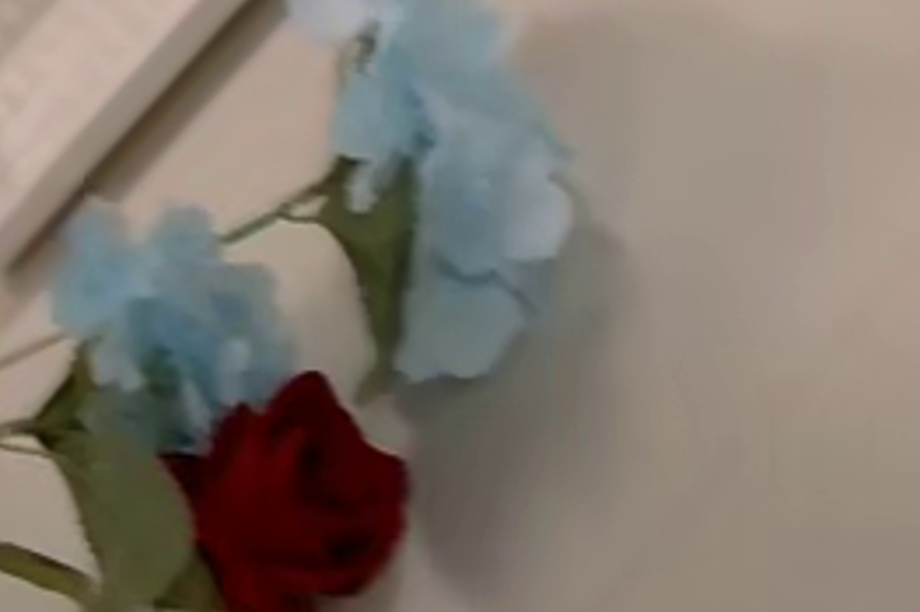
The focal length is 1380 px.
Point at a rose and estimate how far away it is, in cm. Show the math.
Location: (281, 508)
Edges: (213, 432), (363, 589)
Span in the image = √((363 − 213)² + (589 − 432)²) = 217 px
Physical span ≈ 7.5 cm
Depth = focal length × physical span ÷ span in the image = 1380 × 7.5 ÷ 217 = 47.7 cm
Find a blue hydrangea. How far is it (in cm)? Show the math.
Location: (173, 312)
Edges: (98, 378), (225, 258)
Span in the image = √((225 − 98)² + (378 − 258)²) = 175 px
Physical span ≈ 6.4 cm
Depth = focal length × physical span ÷ span in the image = 1380 × 6.4 ÷ 175 = 50.5 cm
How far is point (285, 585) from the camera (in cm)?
45.5
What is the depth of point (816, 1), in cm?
50.3
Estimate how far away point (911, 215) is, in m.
0.42
